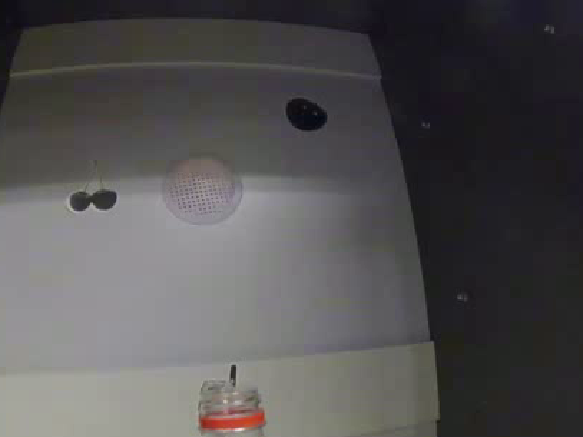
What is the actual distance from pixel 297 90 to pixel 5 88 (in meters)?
0.27

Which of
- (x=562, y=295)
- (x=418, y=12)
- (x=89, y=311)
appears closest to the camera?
(x=562, y=295)

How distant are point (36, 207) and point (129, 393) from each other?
18.0 centimetres

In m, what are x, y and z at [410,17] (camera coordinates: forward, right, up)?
(0.398, 0.116, 0.227)

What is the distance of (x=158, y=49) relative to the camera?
40.5 cm

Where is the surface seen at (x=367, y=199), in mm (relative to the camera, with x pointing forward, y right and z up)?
(395, 66, 20)

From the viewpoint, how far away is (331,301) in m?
0.35

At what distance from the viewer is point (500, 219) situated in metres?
0.30

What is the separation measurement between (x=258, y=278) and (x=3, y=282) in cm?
19.8

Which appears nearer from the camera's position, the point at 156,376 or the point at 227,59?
the point at 156,376

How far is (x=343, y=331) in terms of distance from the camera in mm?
345

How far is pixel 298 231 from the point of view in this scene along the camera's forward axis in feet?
1.21

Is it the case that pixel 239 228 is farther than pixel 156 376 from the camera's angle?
Yes

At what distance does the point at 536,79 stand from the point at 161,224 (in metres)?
0.29

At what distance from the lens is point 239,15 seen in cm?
43.7

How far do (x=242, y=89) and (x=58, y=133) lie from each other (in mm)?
167

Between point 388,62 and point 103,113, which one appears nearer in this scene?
point 103,113

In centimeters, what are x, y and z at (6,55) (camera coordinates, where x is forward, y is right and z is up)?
(34.0, -24.9, 18.8)

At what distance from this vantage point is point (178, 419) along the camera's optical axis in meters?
0.28

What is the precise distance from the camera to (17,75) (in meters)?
0.36

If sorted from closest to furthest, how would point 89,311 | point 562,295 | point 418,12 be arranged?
point 562,295 → point 89,311 → point 418,12

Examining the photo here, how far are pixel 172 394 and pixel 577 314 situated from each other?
0.900 ft

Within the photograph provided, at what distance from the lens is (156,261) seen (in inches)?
13.06
